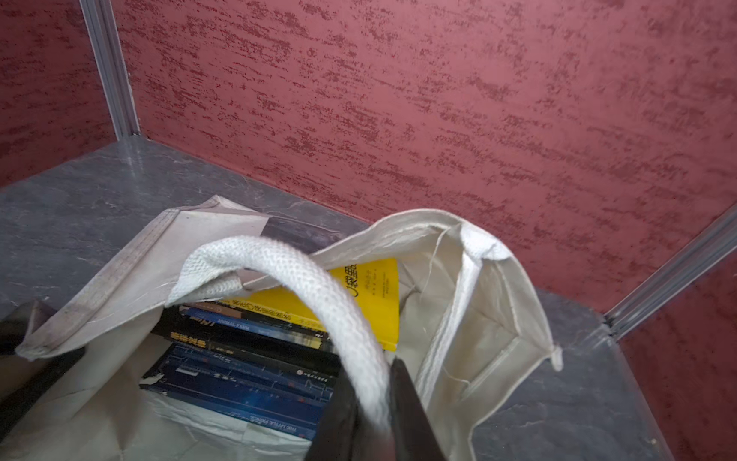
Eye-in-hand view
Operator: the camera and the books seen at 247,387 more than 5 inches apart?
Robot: Yes
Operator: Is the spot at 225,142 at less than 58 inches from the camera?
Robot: Yes
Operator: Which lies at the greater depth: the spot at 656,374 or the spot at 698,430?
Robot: The spot at 656,374
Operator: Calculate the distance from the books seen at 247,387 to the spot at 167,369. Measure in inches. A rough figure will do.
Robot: Approx. 3 inches
